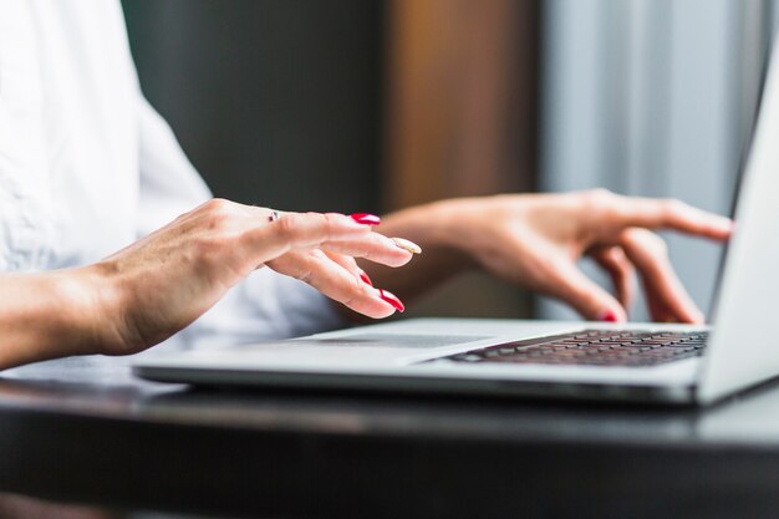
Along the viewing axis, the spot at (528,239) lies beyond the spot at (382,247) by 32.6 cm.
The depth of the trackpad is 69.3 cm.
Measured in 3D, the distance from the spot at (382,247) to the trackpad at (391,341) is 4.3 cm.
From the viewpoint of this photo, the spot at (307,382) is 57.6 cm away.
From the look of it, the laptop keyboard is 63.5 cm from the camera.
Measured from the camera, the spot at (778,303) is 59.3 cm away.
